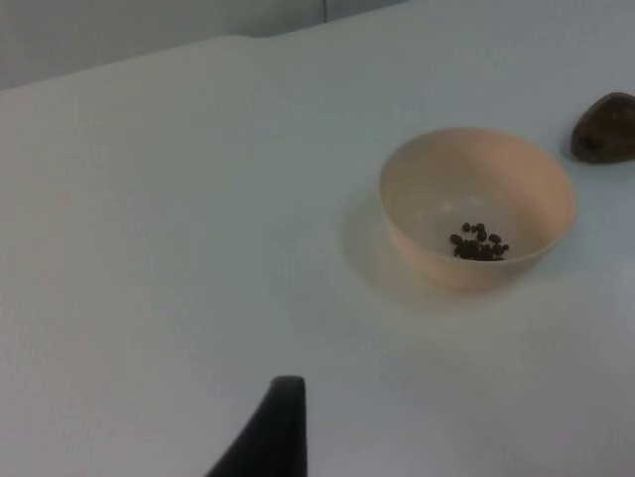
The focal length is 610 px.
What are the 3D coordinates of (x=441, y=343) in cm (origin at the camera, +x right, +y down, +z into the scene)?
(8.9, 7.0, 45.2)

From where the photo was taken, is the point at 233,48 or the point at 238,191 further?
the point at 233,48

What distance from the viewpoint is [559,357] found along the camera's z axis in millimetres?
442

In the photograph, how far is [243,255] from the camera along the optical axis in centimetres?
51.1

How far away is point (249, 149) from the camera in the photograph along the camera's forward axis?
60.0 cm

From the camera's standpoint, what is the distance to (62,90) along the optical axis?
2.205ft

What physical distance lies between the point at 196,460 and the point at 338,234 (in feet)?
0.716

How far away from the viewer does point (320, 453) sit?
0.400 metres

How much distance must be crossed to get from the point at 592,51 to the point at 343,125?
1.011 ft

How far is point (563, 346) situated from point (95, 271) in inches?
14.58

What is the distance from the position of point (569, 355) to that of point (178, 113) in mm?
441

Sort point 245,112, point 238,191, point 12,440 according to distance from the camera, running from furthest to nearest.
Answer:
point 245,112 → point 238,191 → point 12,440

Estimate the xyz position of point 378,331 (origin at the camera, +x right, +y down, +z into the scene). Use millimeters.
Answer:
(43, 62, 459)

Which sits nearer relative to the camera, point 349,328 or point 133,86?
point 349,328

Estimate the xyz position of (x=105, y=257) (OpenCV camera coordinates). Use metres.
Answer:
(-0.181, 0.007, 0.514)

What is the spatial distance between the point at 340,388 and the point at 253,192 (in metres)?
0.214

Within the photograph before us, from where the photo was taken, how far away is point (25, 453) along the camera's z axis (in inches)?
15.94

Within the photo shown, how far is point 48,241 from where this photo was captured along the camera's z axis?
0.527 meters

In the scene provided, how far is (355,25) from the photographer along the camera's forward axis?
0.746 m

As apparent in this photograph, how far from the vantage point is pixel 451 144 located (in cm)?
50.8

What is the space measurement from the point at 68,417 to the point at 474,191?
0.364 metres

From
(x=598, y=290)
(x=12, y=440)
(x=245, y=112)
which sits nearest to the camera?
(x=12, y=440)

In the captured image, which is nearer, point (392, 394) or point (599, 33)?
point (392, 394)
